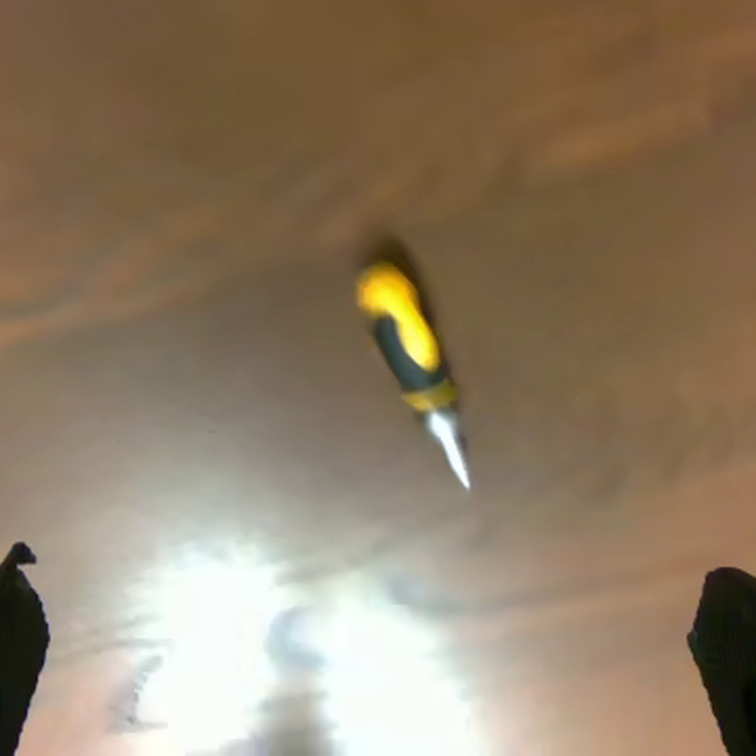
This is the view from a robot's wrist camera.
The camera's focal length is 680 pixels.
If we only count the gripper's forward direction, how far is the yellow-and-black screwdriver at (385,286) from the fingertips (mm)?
237 millimeters

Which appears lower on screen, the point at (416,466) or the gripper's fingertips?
the gripper's fingertips

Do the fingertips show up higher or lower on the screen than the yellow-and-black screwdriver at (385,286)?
lower

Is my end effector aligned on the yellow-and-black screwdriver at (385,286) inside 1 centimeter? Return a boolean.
false

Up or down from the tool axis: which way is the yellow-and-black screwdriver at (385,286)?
down

